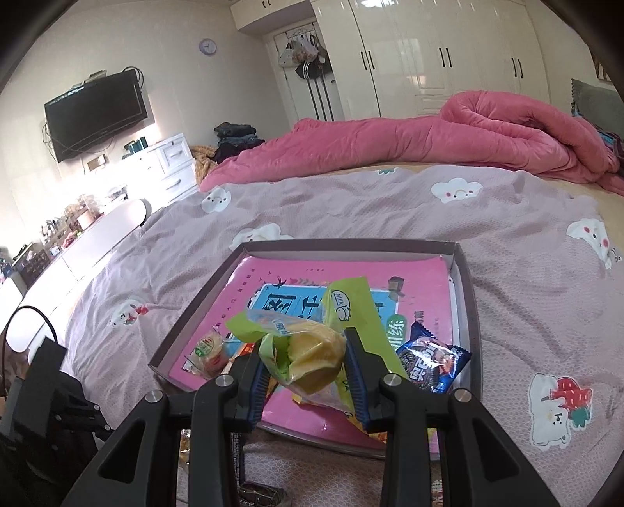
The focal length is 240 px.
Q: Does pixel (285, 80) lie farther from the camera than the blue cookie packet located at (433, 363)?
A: Yes.
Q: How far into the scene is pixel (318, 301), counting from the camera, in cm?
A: 26.7 cm.
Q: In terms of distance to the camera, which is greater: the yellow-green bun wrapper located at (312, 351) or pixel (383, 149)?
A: Pixel (383, 149).
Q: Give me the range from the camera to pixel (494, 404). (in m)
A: 0.126 m.
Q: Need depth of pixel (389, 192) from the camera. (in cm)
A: 38.7 cm.
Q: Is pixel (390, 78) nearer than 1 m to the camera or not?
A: No.
